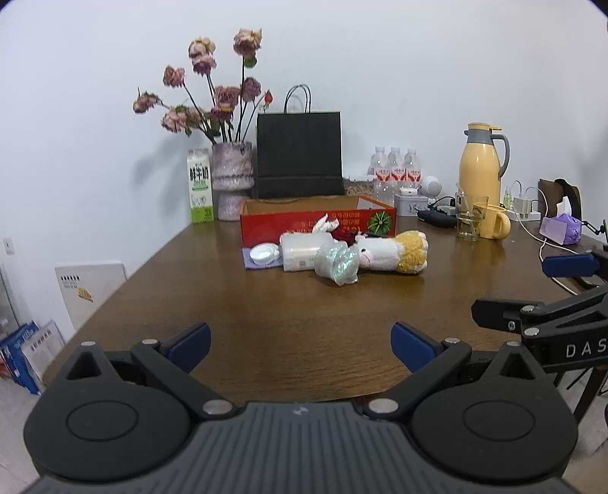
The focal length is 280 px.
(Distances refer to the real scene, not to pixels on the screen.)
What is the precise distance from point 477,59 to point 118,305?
139.7cm

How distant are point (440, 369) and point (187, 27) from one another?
1128 mm

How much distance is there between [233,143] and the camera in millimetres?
743

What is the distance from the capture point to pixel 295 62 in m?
0.78

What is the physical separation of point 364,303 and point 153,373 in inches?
11.51

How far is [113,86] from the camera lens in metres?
0.73

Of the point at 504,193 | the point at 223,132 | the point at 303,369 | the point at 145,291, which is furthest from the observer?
the point at 504,193

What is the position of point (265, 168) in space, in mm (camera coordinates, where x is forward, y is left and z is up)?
(791, 105, 248)

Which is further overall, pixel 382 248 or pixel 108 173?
pixel 108 173

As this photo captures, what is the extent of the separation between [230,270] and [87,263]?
899 mm

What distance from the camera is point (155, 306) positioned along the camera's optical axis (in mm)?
331

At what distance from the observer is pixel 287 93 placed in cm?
81.4

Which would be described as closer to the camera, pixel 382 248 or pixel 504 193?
pixel 382 248

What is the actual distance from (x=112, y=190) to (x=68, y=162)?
0.871 ft

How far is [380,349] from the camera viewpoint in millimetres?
249

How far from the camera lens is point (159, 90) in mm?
766

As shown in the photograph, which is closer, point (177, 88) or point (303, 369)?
point (303, 369)

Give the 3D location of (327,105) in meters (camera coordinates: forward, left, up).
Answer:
(0.838, -0.084, 0.487)

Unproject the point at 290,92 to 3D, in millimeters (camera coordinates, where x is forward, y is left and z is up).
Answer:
(812, 36, 520)

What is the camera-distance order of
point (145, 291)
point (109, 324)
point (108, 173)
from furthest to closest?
point (108, 173) → point (145, 291) → point (109, 324)

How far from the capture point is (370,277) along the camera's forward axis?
403 mm

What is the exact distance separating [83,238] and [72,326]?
1.567ft

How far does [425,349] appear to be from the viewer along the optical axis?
101 millimetres
